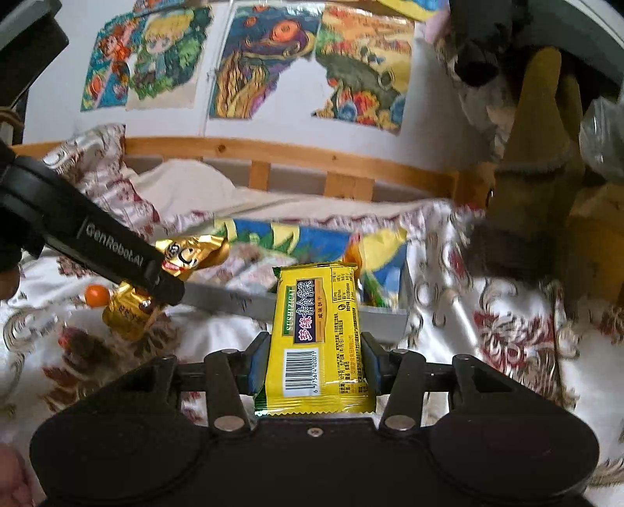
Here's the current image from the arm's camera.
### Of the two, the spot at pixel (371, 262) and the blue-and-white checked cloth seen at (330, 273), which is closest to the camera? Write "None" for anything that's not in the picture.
None

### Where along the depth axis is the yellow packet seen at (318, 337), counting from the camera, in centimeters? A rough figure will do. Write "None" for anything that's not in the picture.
14

